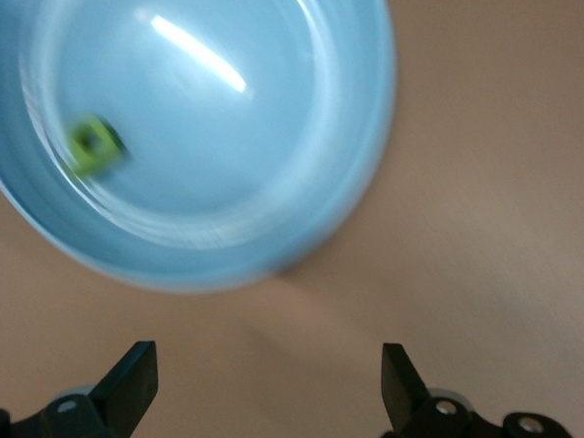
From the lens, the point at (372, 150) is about 17.8 cm away.
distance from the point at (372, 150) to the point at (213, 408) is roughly 17.7 cm
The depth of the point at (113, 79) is 19.2 cm.
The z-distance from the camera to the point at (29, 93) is 18.9 cm.
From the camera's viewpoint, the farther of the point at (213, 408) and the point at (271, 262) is the point at (213, 408).
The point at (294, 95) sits 18.8 cm from the camera.
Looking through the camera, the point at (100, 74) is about 19.1 cm away.
